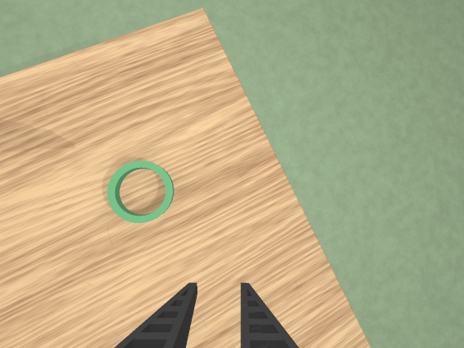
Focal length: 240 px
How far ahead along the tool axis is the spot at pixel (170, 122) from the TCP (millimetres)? About 325 millimetres.
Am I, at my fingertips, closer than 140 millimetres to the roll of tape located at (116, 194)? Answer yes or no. No.
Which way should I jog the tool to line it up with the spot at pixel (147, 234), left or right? Left.
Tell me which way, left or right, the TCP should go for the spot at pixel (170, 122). Left.
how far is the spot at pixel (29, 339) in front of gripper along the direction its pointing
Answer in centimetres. About 21.5 centimetres.
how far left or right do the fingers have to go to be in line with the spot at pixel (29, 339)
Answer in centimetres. Left 30.3 centimetres.
